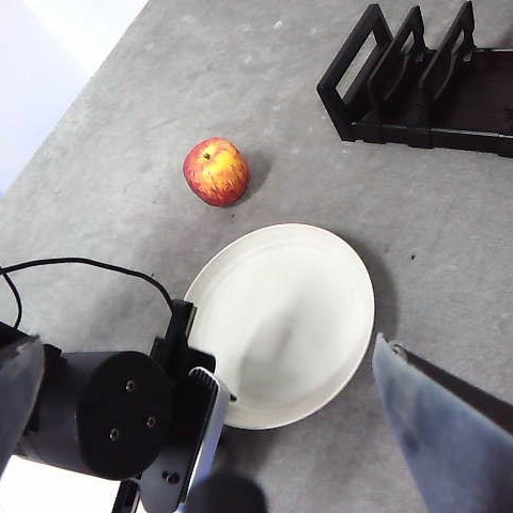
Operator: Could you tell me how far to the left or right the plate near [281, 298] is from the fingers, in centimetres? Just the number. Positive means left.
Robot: -6.0
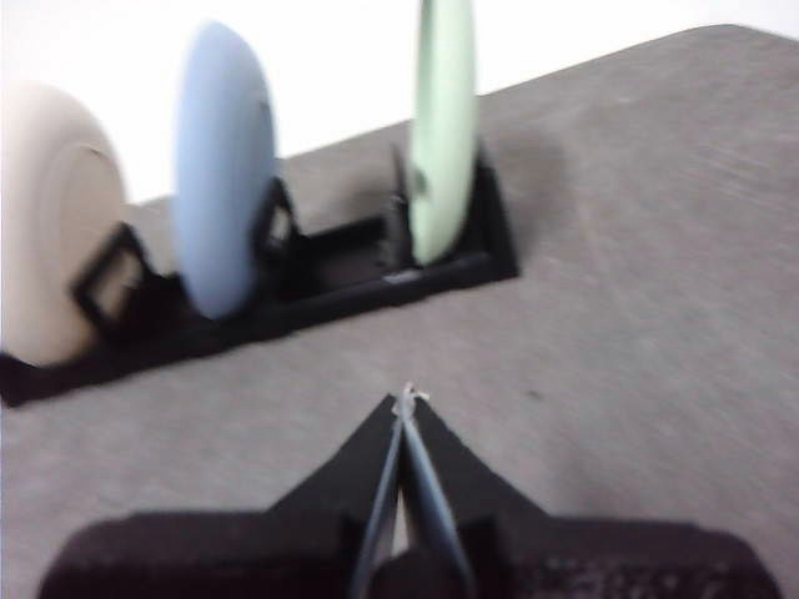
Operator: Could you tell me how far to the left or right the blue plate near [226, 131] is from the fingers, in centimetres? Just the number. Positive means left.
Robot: +10.4
